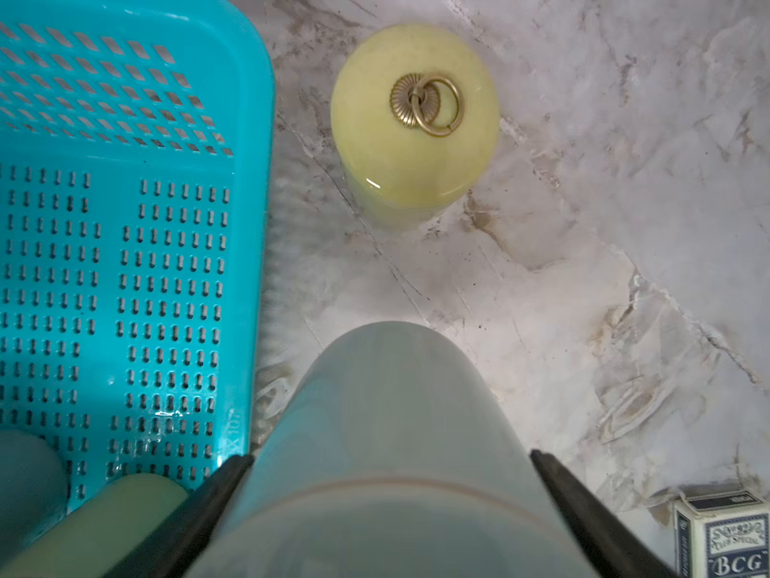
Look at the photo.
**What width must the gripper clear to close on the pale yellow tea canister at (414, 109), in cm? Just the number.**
7.6

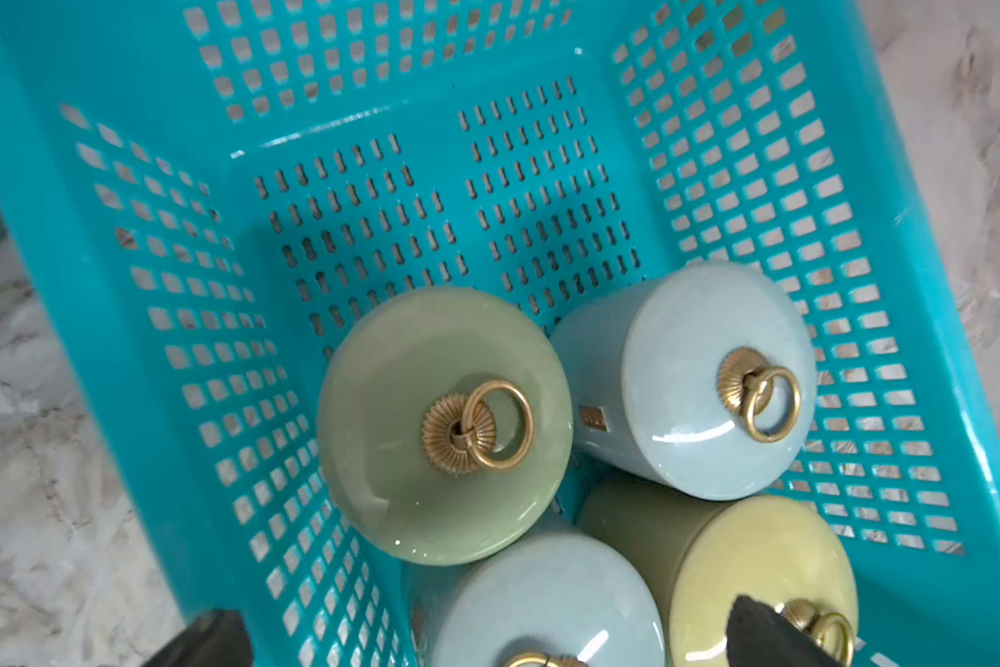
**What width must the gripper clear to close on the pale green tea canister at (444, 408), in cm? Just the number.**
7.5

